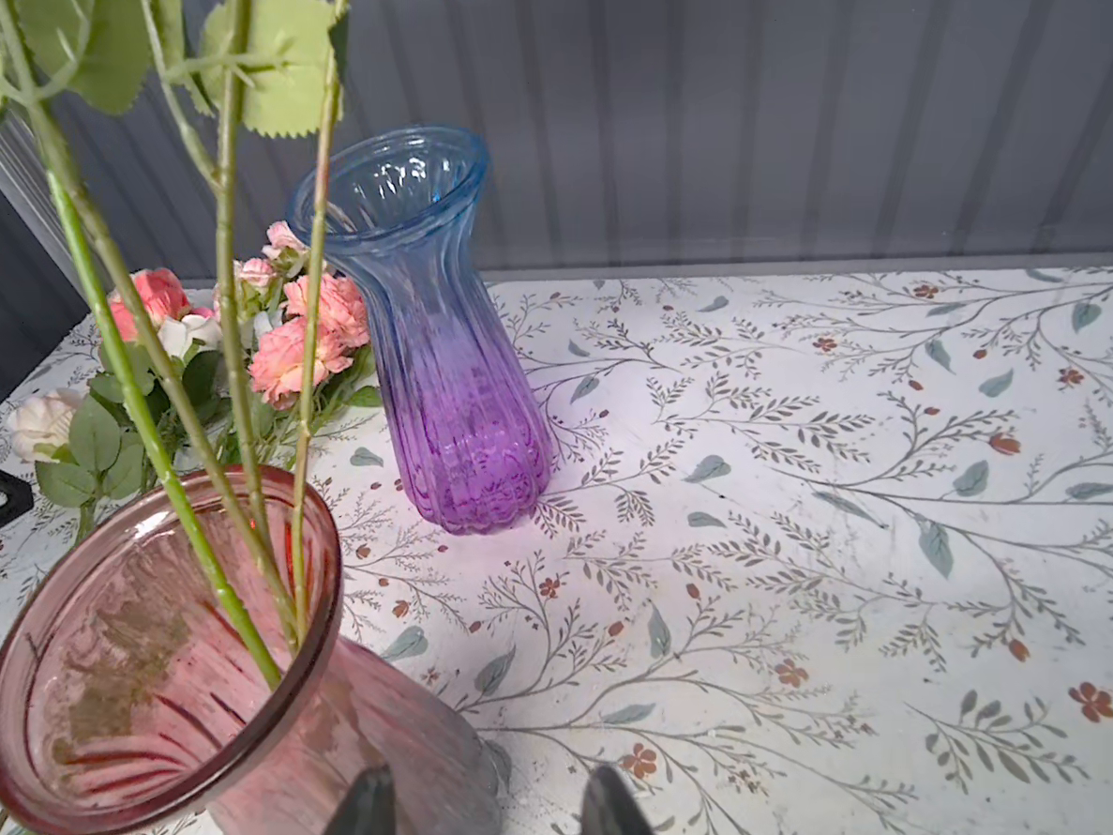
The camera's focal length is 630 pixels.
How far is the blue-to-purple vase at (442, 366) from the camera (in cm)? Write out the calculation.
Real size ≈ 22.6 cm
Edge pixels: (390, 132), (479, 532)
Size in the image = √((479 - 390)² + (532 - 132)²) = 410 px
Distance from the camera = focal length × real size / size in the image = 630 × 22.6 / 410 = 34.7 cm
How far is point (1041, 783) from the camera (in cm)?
27.7
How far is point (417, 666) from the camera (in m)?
0.379
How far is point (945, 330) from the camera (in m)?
0.453
